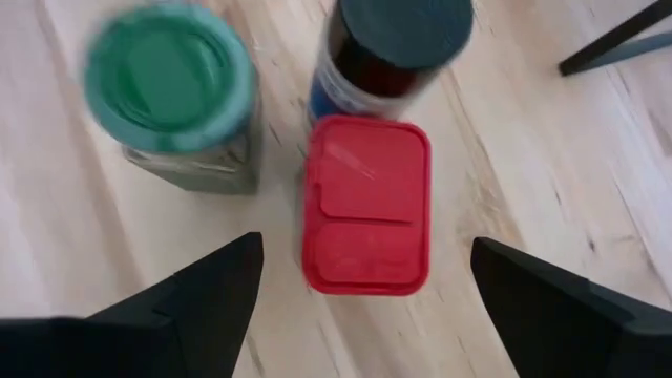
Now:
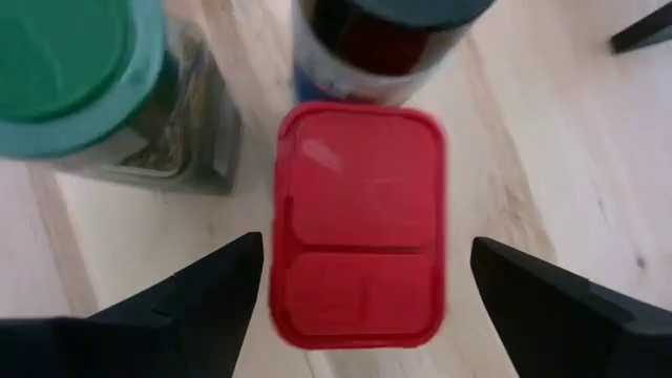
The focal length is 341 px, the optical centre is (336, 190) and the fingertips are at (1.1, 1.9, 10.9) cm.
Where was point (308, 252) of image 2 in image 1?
[331, 223]
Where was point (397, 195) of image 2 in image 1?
[396, 183]
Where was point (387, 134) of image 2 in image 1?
[389, 141]
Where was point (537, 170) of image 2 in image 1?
[505, 171]
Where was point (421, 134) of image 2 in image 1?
[414, 142]
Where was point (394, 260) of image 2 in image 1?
[394, 229]
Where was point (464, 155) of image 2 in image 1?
[446, 160]
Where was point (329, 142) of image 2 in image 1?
[347, 145]
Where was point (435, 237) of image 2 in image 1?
[422, 215]
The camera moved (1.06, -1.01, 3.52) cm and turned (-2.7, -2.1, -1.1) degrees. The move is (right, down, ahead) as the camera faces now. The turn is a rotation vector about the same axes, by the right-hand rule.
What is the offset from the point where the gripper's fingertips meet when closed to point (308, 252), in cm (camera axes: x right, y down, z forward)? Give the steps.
In image 1: (331, 223)
Lens distortion: small
Without the rotation = (331, 223) rotated by (2.7, 2.1, 1.1) degrees = (343, 207)
Shift in y = 207 − 252 = -45 px
Pixels from centre = 207 − 190 = 17 px
Depth = (focal length × move down − pixels from centre × move ahead) ÷ shift = (341 × (-1.01) − 17 × 3.52) ÷ (-45) = (-344.41 − 59.84) ÷ (-45) = -404.25 ÷ (-45) = 9.0 cm
Right of the camera = (x − centre x) × depth ÷ focal length = (308 − 336) × 9.0 ÷ 341 = -0.7 cm
Down from the camera = (y − centre y) × depth ÷ focal length = (252 − 190) × 9.0 ÷ 341 = 1.6 cm
Offset = (right, down, depth) − fingertips = (-0.7, 1.6, 9.0) − (1.1, 1.9, 10.9) = (-1.8, -0.3, -1.9) cm
Between the fingers? yes
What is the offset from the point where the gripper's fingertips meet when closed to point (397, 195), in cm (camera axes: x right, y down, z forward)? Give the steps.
In image 1: (396, 183)
Lens distortion: small
Without the rotation = (396, 183) rotated by (2.7, 2.1, 1.1) degrees = (409, 168)
Shift in y = 168 − 195 = -27 px
Pixels from centre = 168 − 190 = -22 px
Depth = (focal length × move down − pixels from centre × move ahead) ÷ shift = (341 × (-1.01) − (-22) × 3.52) ÷ (-27) = (-344.41 − (-77.44)) ÷ (-27) = -266.97 ÷ (-27) = 9.9 cm
Right of the camera = (x − centre x) × depth ÷ focal length = (397 − 336) × 9.9 ÷ 341 = 1.8 cm
Down from the camera = (y − centre y) × depth ÷ focal length = (195 − 190) × 9.9 ÷ 341 = 0.1 cm
Offset = (right, down, depth) − fingertips = (1.8, 0.1, 9.9) − (1.1, 1.9, 10.9) = (0.7, -1.8, -1.0) cm
Between the fingers? no
